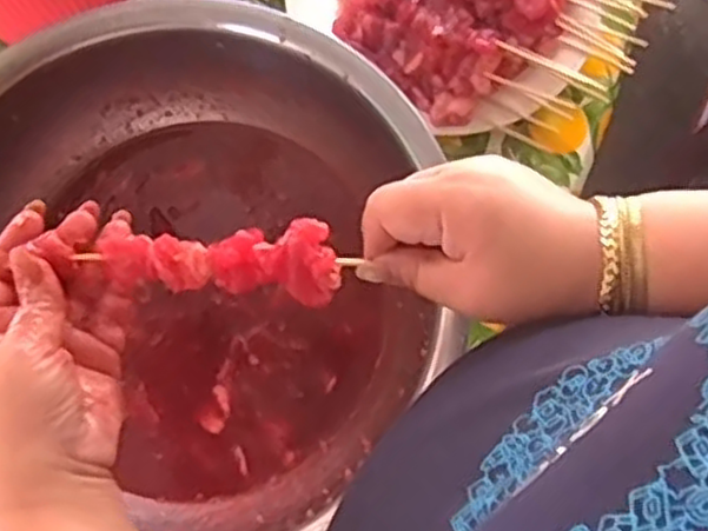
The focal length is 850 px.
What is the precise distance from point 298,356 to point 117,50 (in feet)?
0.826

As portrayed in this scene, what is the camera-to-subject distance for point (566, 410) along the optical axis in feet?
1.116

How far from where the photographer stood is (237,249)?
44.5cm

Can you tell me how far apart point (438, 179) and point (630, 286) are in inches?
4.04

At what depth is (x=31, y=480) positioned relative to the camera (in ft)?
1.299

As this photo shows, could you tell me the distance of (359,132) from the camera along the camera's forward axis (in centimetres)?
58.6

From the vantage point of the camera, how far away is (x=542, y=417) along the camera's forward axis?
1.131ft

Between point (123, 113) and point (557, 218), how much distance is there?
14.58 inches

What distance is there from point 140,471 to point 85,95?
27.2cm

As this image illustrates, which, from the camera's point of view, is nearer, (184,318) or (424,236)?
(424,236)

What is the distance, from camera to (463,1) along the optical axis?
0.624 metres

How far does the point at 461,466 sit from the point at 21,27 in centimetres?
48.3

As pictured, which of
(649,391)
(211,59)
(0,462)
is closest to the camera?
(649,391)

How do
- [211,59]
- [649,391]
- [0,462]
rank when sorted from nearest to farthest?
[649,391], [0,462], [211,59]

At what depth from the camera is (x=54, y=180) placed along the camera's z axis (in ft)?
2.122

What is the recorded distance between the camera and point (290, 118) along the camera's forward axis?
63.1cm

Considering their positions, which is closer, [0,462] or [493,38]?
[0,462]

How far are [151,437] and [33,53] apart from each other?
27.4 cm

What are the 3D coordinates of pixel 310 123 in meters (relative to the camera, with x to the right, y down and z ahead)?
(-0.032, -0.106, 0.627)

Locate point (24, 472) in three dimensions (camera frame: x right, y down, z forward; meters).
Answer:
(-0.151, 0.094, 0.396)

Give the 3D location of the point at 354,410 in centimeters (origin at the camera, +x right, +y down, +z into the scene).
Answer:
(0.0, 10.1, 60.5)

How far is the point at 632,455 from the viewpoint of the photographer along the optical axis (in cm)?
24.6
